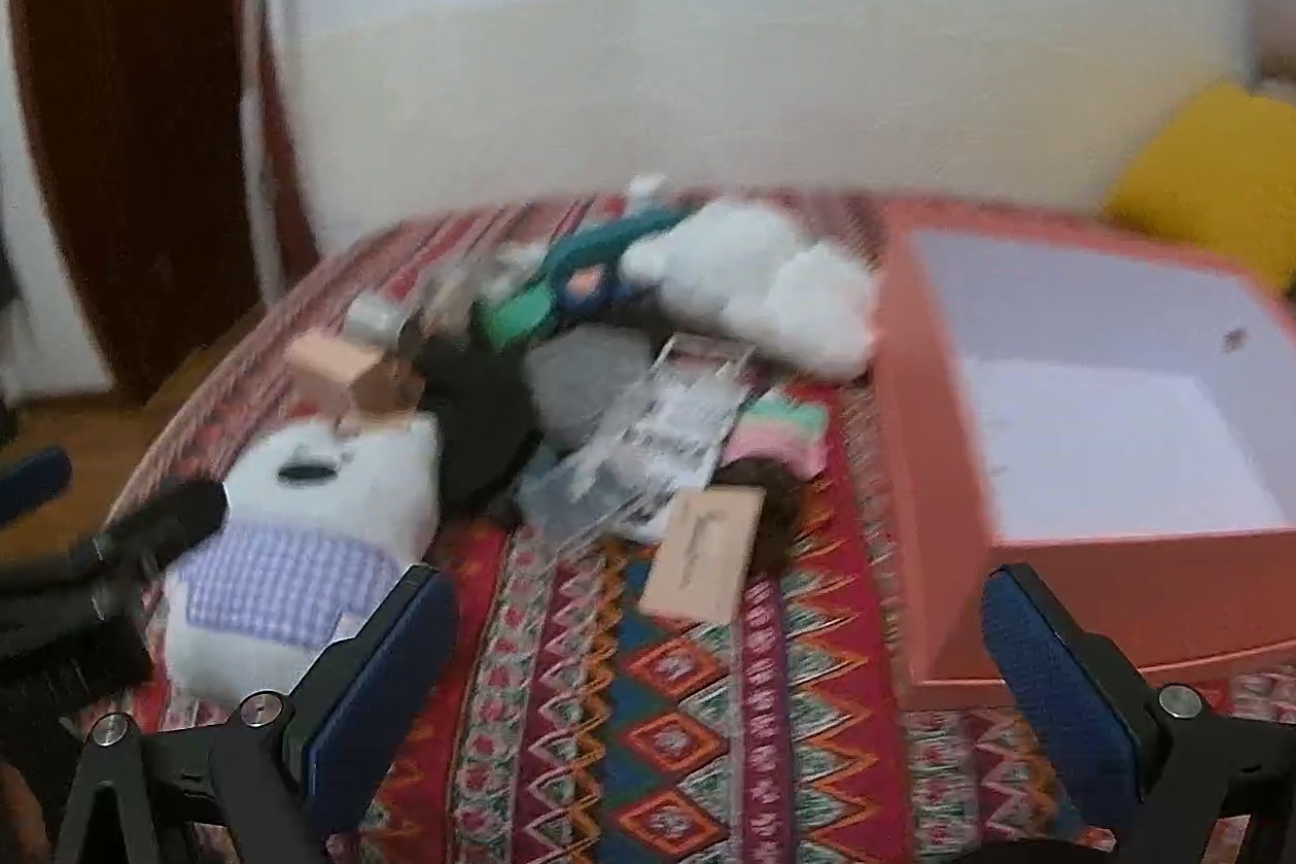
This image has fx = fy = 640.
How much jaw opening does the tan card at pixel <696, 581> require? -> 2 in
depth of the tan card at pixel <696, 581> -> 13 in
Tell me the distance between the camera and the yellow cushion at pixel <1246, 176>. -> 25 in
